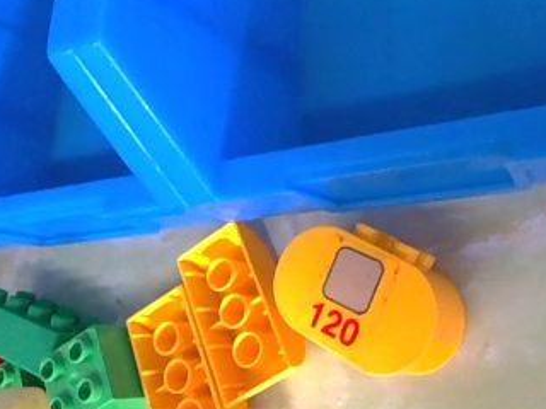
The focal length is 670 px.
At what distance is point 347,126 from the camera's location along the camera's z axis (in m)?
0.27

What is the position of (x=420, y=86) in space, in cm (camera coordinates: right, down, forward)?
(5.9, -4.7, 25.7)

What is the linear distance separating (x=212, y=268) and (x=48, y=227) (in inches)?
3.03

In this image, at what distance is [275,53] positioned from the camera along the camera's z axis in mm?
274

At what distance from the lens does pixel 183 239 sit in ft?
1.02

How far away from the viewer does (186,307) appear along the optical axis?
0.888 feet

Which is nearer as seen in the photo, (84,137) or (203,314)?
(203,314)

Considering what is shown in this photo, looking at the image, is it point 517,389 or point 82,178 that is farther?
point 82,178

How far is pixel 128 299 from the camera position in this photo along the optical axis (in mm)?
321

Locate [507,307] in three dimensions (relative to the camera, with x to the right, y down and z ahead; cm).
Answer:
(8.1, 3.6, 22.5)

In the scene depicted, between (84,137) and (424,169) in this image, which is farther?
(84,137)

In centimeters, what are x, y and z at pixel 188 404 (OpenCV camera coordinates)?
(-3.1, 7.6, 26.5)

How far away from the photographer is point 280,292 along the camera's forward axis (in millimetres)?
240

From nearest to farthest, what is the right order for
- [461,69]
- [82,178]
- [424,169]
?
[424,169] → [461,69] → [82,178]

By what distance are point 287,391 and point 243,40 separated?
0.451 ft

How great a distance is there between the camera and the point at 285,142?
27.3cm

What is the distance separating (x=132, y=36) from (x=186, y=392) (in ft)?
0.46

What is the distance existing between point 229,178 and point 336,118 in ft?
0.22

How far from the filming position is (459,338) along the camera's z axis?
0.23m

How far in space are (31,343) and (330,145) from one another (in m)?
0.17

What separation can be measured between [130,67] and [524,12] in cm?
14.5

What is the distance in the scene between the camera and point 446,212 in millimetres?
244

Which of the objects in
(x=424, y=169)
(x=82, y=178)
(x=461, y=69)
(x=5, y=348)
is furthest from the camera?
(x=82, y=178)
